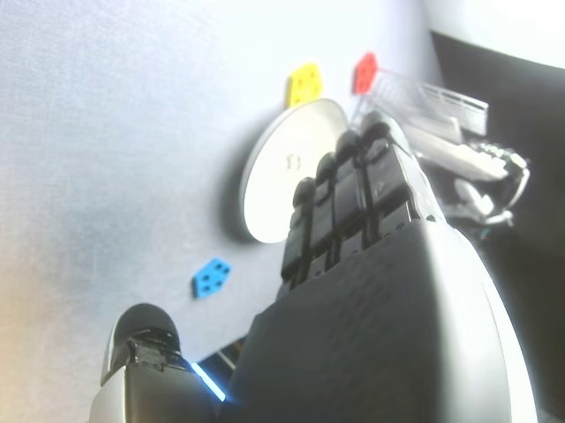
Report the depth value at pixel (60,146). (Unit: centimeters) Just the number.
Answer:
16.0
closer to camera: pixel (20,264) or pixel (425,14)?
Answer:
pixel (20,264)
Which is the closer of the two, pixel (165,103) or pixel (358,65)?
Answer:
pixel (165,103)
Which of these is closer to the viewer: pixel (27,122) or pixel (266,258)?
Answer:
pixel (27,122)
